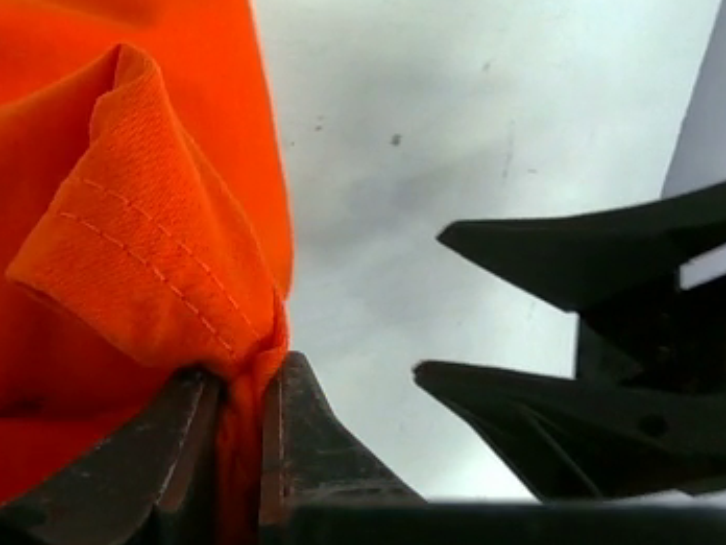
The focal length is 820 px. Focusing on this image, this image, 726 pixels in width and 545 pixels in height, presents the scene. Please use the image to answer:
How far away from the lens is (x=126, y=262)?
0.408 ft

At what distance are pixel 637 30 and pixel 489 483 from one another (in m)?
0.329

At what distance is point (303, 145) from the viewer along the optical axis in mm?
328

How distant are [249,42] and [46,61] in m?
0.073

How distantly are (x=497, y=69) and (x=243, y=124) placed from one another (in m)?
0.208

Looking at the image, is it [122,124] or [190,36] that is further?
[190,36]

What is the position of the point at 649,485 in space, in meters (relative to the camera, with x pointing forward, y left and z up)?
(0.287, -0.096, -0.072)

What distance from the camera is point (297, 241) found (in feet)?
1.129

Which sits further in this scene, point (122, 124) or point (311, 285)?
point (311, 285)

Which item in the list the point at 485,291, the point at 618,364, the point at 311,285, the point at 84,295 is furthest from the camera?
the point at 485,291

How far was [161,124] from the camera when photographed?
0.133 m

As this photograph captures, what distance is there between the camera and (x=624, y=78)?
1.818 feet

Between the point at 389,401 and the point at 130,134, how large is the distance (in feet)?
1.123

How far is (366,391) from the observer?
43.1 cm

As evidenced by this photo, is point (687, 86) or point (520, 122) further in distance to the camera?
point (687, 86)

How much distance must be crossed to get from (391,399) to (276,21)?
0.233 meters

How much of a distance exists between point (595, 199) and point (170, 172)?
1.623 ft

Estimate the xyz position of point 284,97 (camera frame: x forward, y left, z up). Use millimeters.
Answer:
(310, 30, 66)

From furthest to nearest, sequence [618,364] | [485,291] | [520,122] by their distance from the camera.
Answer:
[485,291] > [520,122] > [618,364]

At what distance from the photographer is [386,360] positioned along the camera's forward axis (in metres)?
0.437

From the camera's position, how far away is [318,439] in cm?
9.7

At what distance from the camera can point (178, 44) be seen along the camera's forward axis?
0.741 feet

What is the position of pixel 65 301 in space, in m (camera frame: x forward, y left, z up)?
(0.122, 0.046, -0.004)
